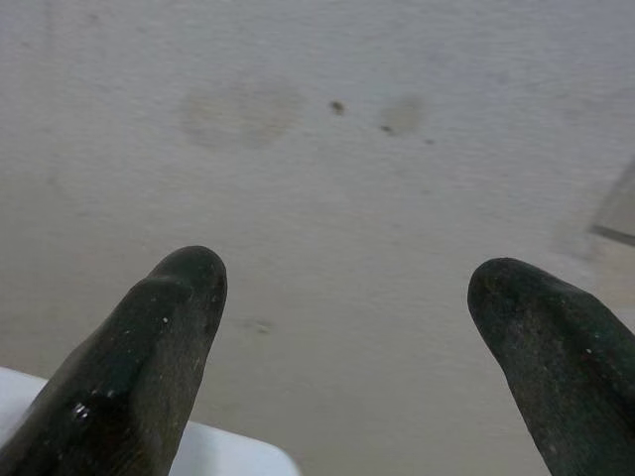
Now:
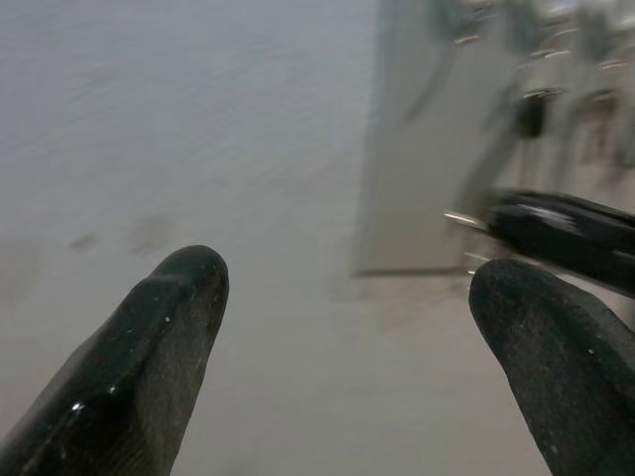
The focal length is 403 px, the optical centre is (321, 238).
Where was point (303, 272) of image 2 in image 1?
[535, 208]
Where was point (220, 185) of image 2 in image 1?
[492, 82]
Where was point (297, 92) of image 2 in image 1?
out of view
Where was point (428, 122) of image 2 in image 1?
out of view
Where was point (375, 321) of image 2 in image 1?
[588, 290]
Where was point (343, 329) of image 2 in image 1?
hidden
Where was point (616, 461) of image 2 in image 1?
on the gripper
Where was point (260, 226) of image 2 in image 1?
[513, 141]
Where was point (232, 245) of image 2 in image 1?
[475, 154]
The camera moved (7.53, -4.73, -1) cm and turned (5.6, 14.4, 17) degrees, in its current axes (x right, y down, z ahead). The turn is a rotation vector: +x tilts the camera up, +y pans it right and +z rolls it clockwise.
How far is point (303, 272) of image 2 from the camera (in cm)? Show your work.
Match in image 1: (535, 208)
Lens distortion: small
Corrected for the turn = (535, 208) rotated by (-5.6, -14.4, -17) degrees = (408, 207)
Disparity in x = 408 - 303 = 105 px
Pixels from centre = 408 - 321 = 87 px
Depth = (focal length * move right - pixels from centre * move ahead) / disparity = (403 * 7.53 - 87 * (-1)) / 105 = (3034.59 - (-87)) / 105 = 3121.59 / 105 = 29.7 cm
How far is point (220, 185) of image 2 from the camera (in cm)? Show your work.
Match in image 1: (492, 82)
Lens distortion: small
Corrected for the turn = (492, 82) rotated by (-5.6, -14.4, -17) degrees = (338, 108)
Disparity in x = 338 - 220 = 118 px
Pixels from centre = 338 - 321 = 17 px
Depth = (focal length * move right - pixels from centre * move ahead) / disparity = (403 * 7.53 - 17 * (-1)) / 118 = (3034.59 - (-17)) / 118 = 3051.59 / 118 = 25.9 cm
